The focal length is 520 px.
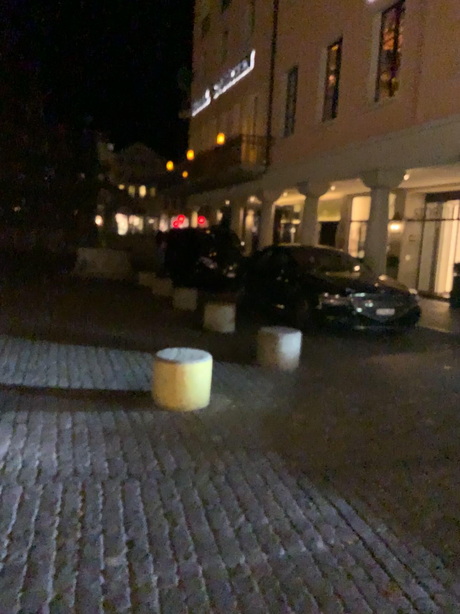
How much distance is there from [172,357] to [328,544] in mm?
2179

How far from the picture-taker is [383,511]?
2855mm

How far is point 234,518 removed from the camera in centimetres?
267

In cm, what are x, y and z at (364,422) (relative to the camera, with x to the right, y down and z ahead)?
(111, 100, 425)

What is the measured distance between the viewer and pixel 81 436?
3.60 meters

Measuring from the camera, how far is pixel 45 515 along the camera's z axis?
258 centimetres

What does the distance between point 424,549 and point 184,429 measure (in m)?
1.90

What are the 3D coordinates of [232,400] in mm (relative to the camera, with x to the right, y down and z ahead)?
(30, 889, 4578)

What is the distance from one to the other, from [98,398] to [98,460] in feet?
3.92

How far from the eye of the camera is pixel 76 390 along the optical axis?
178 inches

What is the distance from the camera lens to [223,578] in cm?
218

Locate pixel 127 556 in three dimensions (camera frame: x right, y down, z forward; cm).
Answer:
(-45, 114, 229)

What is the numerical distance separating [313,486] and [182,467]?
82 centimetres

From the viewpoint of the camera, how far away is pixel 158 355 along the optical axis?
4.36 m

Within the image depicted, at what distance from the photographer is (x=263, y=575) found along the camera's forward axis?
87.0 inches

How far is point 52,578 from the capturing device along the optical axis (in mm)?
2115
